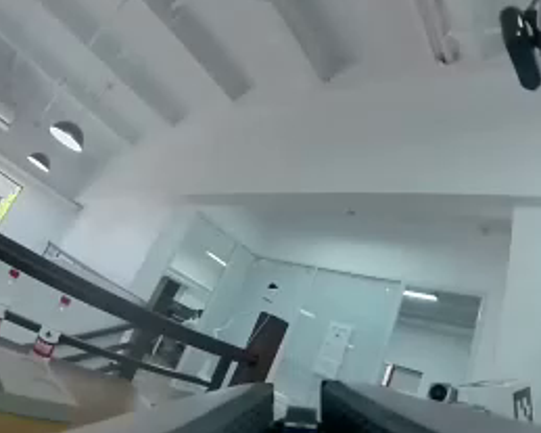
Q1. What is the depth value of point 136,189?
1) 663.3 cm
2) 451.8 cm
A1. 2) 451.8 cm

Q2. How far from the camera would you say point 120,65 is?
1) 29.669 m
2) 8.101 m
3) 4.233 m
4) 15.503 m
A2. 3) 4.233 m

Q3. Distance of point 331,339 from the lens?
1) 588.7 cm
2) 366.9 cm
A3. 2) 366.9 cm

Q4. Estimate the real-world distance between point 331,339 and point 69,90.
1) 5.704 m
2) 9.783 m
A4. 1) 5.704 m

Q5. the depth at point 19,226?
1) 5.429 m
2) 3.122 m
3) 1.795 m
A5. 1) 5.429 m

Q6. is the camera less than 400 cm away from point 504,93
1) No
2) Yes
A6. 2) Yes

